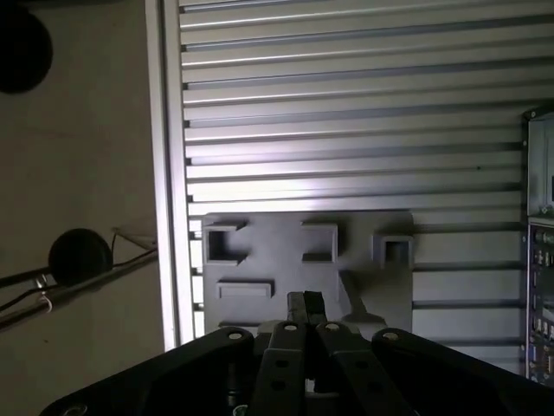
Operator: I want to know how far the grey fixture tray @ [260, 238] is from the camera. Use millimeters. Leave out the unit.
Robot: 357
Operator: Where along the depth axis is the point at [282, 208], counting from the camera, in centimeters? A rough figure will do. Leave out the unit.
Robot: 36
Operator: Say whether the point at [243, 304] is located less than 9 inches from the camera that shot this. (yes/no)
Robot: no
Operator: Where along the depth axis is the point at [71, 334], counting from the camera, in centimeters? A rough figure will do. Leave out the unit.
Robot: 125
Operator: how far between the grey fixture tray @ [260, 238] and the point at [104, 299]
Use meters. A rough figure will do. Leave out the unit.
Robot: 1.09
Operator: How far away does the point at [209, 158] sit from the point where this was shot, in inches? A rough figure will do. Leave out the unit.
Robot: 14
